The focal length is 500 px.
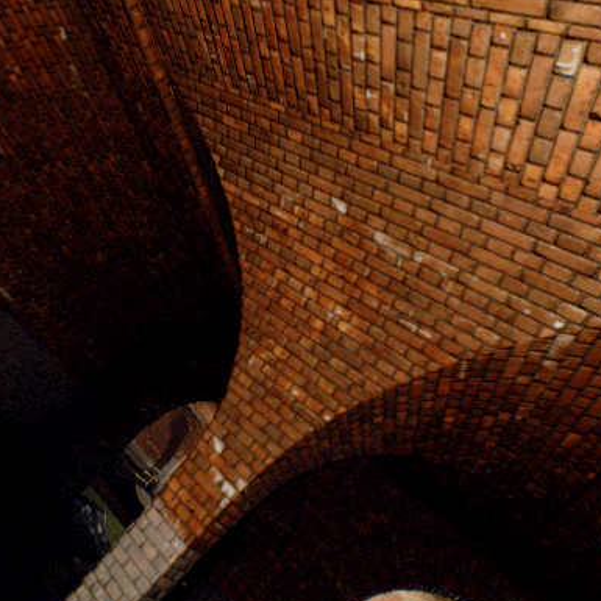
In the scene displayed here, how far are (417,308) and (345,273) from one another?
0.58 m

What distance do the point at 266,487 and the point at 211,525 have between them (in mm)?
578

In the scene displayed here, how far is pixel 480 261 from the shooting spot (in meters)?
3.19

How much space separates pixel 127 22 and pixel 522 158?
313cm

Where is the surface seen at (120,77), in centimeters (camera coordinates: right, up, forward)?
(-173, 215, 457)

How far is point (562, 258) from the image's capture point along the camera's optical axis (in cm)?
289

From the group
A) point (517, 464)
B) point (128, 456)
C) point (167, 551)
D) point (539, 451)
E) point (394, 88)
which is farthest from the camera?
point (128, 456)

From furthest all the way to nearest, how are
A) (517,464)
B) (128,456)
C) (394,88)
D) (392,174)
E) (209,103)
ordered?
(128,456), (517,464), (209,103), (392,174), (394,88)

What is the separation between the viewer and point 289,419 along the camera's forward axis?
3993 mm

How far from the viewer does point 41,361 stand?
8011 mm

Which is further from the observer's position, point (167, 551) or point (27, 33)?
point (27, 33)

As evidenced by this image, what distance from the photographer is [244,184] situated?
4.18 m

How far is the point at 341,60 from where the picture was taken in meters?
2.93

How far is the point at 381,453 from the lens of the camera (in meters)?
4.87

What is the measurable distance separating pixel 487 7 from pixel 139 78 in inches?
125

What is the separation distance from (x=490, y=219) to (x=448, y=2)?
1.18 m

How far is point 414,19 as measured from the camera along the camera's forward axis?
2483mm

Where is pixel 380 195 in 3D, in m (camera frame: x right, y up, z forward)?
(0.50, 0.69, 3.42)

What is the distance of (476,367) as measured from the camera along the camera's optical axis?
352 centimetres

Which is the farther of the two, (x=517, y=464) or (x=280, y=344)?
(x=517, y=464)

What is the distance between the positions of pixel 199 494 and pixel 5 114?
473 centimetres

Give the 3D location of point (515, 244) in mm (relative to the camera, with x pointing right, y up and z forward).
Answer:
(1165, 316, 3009)

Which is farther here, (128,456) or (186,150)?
(128,456)
